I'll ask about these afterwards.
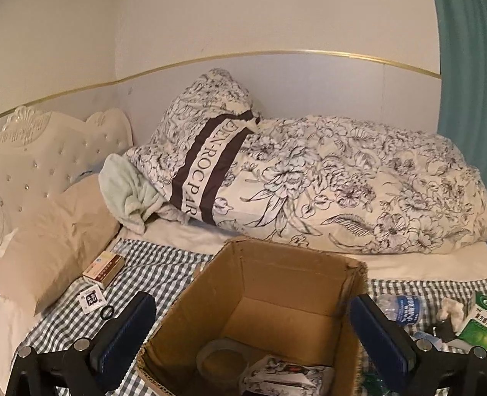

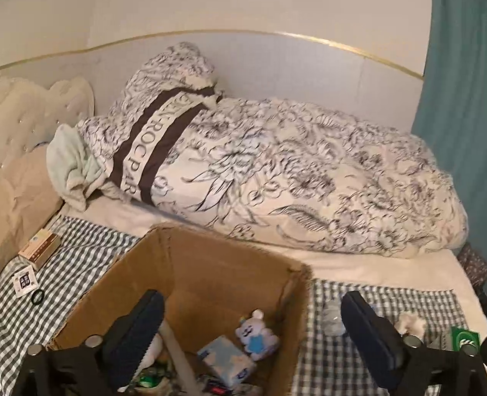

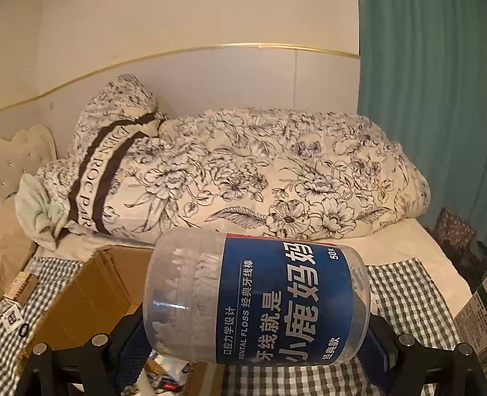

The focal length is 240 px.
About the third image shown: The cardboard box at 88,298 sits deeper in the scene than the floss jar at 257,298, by 22.3 centimetres.
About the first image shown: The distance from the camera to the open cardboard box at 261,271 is 40.2 centimetres.
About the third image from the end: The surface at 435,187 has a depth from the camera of 52.6 centimetres.
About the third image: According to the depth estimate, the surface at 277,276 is 7.9 centimetres from the camera.
